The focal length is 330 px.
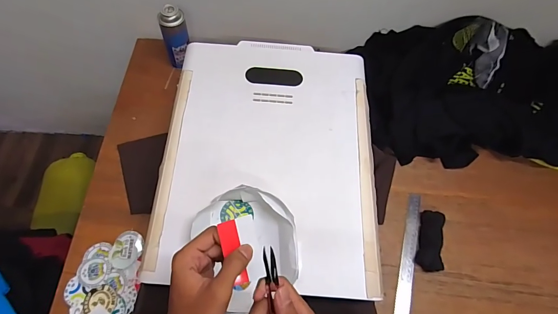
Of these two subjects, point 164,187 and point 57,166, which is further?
point 57,166

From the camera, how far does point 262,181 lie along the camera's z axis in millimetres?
624

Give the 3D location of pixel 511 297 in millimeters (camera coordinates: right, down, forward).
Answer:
(488, 296, 739)

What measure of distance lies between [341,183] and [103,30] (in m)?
1.684

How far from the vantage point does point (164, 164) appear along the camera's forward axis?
2.008 ft

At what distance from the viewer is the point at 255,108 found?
2.192 ft

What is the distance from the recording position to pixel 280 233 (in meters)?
0.552

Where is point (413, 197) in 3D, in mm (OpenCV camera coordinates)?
(321, 97, 813)

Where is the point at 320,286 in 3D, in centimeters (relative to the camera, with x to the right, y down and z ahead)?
(6.6, 21.0, 55.0)

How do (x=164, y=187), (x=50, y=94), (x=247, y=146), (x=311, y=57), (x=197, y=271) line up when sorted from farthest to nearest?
1. (x=50, y=94)
2. (x=311, y=57)
3. (x=247, y=146)
4. (x=164, y=187)
5. (x=197, y=271)

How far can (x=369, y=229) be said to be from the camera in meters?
0.596

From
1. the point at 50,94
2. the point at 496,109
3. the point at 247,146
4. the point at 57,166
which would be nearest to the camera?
the point at 247,146

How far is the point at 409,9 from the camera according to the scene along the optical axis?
2.984 feet

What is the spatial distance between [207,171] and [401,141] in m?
0.480

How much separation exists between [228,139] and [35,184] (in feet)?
4.655

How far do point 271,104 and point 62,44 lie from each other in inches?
59.69

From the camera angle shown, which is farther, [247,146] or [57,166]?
[57,166]

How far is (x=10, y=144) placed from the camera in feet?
4.948

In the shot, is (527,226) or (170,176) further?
(527,226)

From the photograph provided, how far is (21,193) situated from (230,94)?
144.2 centimetres

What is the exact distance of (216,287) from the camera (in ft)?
1.051

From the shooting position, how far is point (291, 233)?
52.5 cm

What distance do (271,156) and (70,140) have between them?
146.8 centimetres
